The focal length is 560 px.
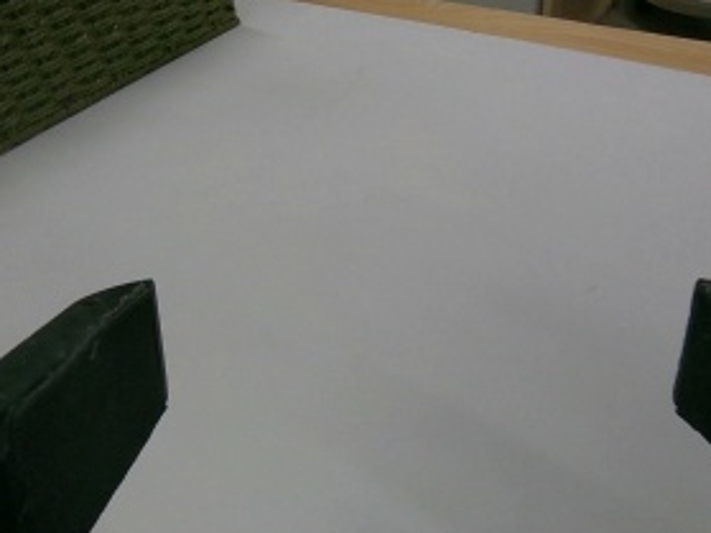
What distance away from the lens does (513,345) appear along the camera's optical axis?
9.46 inches

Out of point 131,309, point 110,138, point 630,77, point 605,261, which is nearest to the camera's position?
point 131,309

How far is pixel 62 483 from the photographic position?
72 mm

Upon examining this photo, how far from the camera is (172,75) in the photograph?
18.84 inches

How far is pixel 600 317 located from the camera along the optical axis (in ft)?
0.799

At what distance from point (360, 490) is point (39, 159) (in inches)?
13.73

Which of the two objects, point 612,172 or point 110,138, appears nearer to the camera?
point 612,172

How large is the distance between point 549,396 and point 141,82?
16.64 inches

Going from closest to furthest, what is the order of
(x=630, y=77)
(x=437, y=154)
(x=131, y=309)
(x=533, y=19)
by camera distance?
1. (x=131, y=309)
2. (x=437, y=154)
3. (x=630, y=77)
4. (x=533, y=19)

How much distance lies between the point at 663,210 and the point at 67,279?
1.067 feet

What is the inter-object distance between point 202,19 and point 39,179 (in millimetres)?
219

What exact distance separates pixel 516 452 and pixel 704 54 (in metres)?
0.381

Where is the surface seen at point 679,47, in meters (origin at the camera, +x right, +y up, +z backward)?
(0.258, 0.175, -0.432)

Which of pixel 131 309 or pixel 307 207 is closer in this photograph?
pixel 131 309

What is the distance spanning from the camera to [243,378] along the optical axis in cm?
24.8

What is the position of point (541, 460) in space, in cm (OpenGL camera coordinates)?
(6.9, -7.2, -20.3)

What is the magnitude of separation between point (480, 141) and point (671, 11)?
70.91 inches

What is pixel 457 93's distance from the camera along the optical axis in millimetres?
395

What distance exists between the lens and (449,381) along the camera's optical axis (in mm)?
232

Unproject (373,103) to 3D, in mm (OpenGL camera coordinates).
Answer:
(13, 118, -402)

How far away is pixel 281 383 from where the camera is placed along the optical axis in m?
0.243

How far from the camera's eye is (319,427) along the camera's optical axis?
226 millimetres
